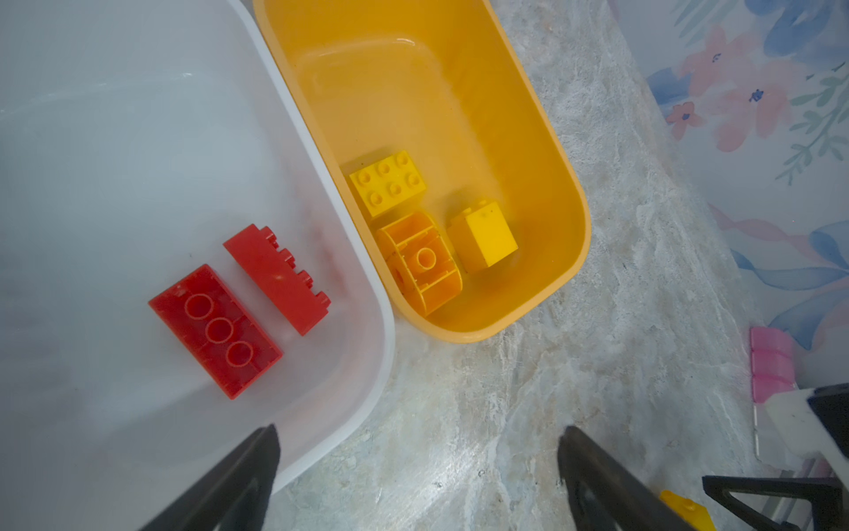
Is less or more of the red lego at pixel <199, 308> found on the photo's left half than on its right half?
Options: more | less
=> more
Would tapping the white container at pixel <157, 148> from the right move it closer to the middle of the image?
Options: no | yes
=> no
